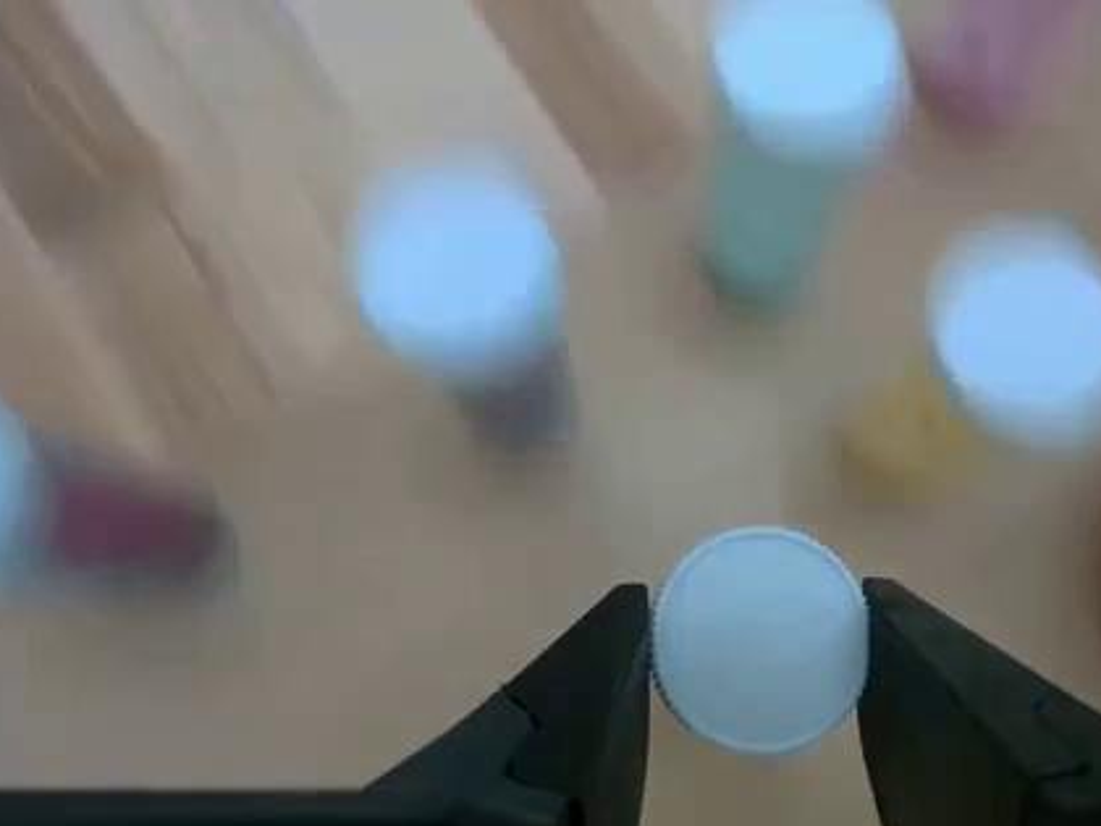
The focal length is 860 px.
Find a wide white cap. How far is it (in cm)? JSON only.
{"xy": [806, 53], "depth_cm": 11.9}
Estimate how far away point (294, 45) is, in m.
0.233
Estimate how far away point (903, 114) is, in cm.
18.5
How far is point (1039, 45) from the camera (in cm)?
17.8
